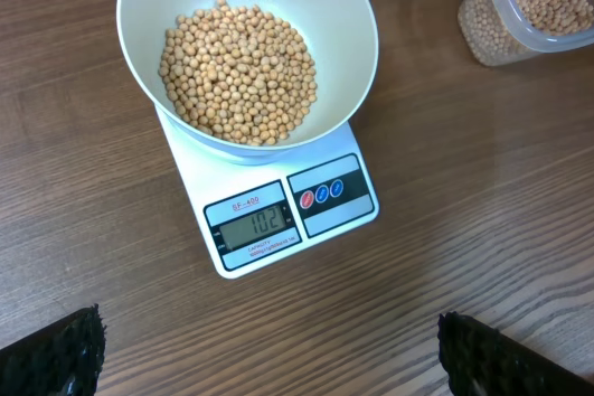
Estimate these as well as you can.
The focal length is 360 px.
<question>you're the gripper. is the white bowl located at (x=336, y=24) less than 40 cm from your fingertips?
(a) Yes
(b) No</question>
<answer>a</answer>
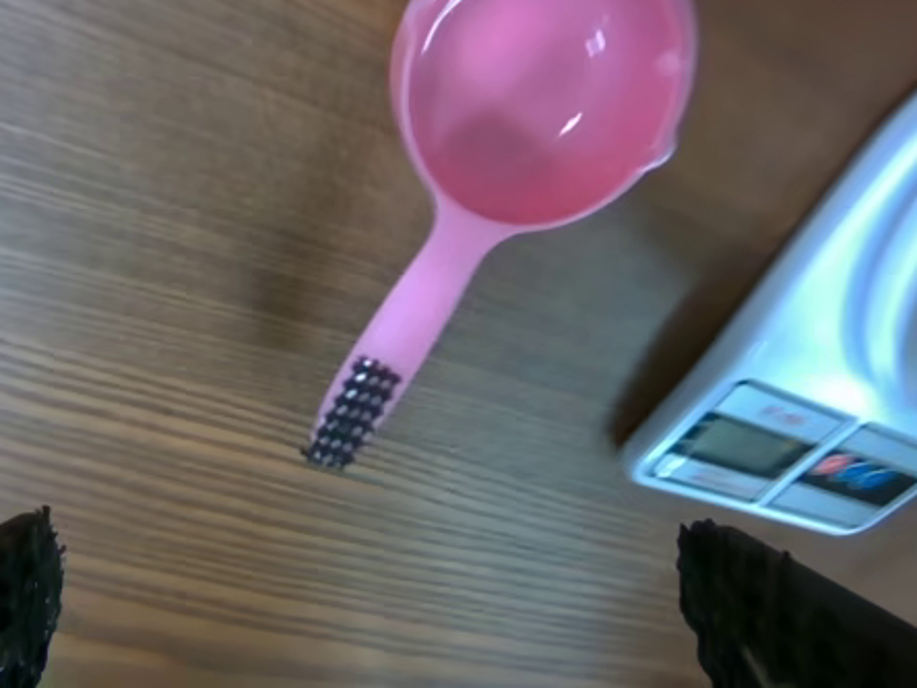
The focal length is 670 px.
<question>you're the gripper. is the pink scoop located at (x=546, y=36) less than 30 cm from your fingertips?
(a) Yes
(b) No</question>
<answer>a</answer>
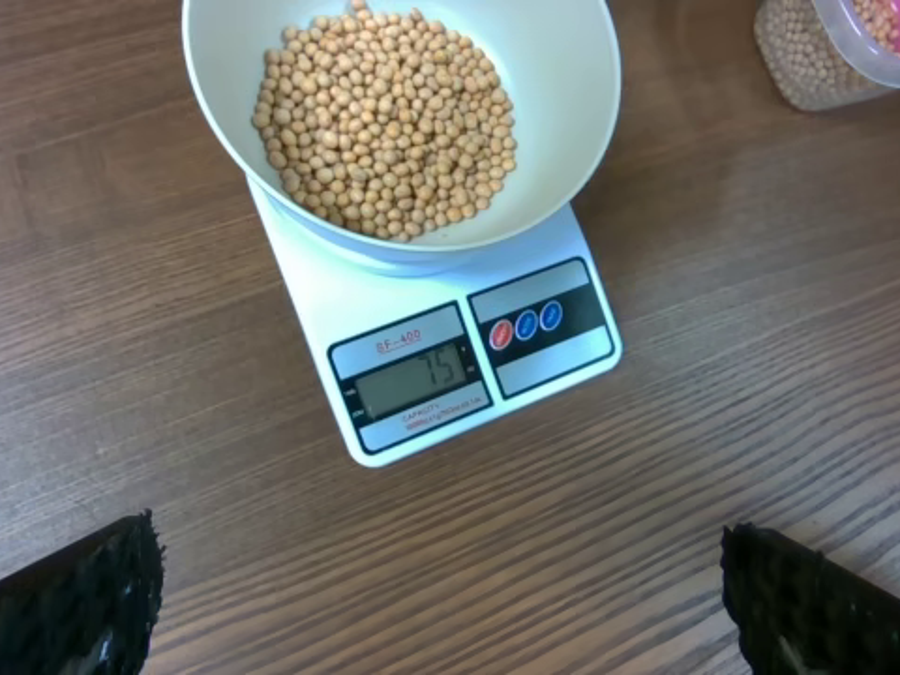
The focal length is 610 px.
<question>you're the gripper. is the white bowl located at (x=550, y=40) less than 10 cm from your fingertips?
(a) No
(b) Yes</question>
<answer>a</answer>
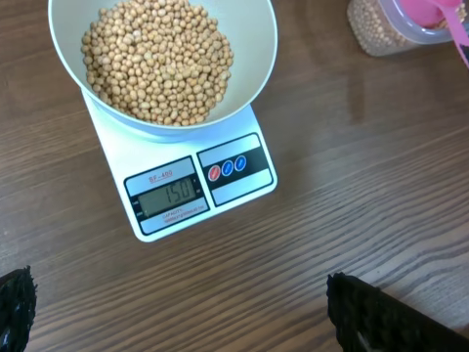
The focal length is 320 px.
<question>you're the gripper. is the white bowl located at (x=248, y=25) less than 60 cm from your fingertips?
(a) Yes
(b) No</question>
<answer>a</answer>
